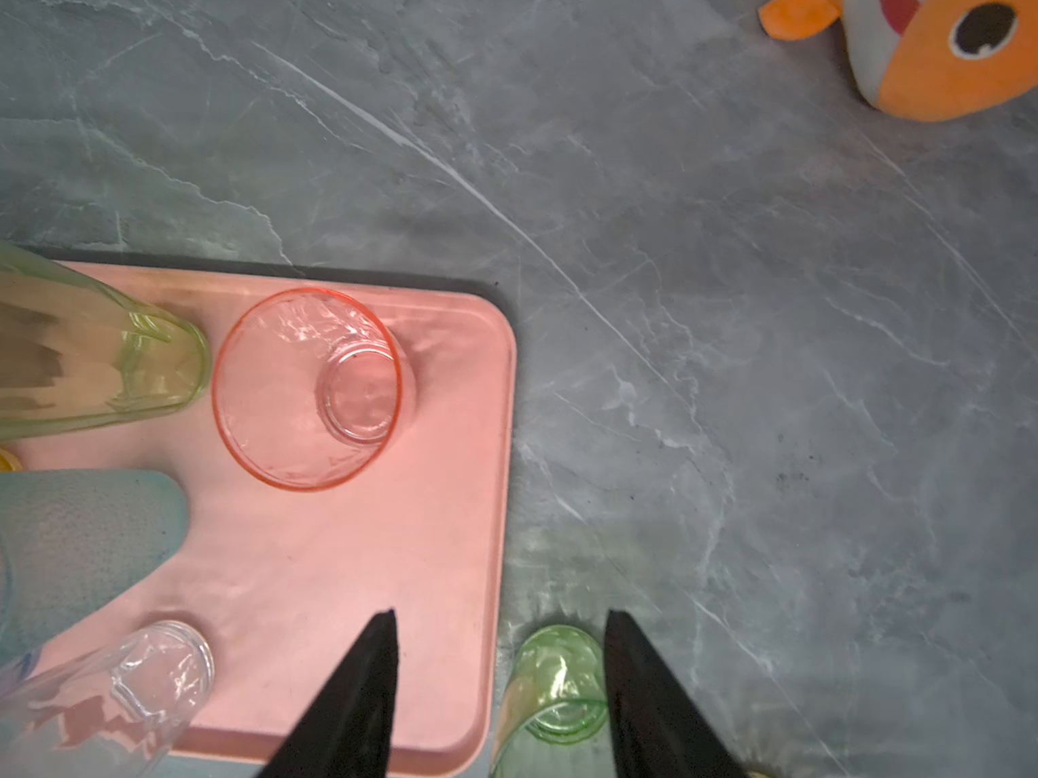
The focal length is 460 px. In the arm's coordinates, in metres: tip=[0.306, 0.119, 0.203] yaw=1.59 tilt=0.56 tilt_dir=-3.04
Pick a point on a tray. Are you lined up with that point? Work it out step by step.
Tray: at (450, 546)
Going straight down, the gripper lands at: (501, 500)
Offset right in the image ≈ -0.033 m
Offset up in the image ≈ -0.028 m
Image right, in the arm's axes = (cos(yaw), sin(yaw)) = (cos(1.59), sin(1.59)) = (-0.019, 1.000)
Image up, in the arm's axes = (-sin(yaw), cos(yaw)) = (-1.000, -0.019)
Move = offset right × image right + offset up × image up = -0.033 × (-0.019, 1.000) + (-0.028) × (-1.000, -0.019) = (0.029, -0.032) m
New position = tip + move = (0.306, 0.119) + (0.029, -0.032) = (0.335, 0.087) m
Length of the move = √(0.029² + (-0.032)²) = 0.043 m
Lined up (within 0.02 m)? 0.043 ≥ 0.02, so no
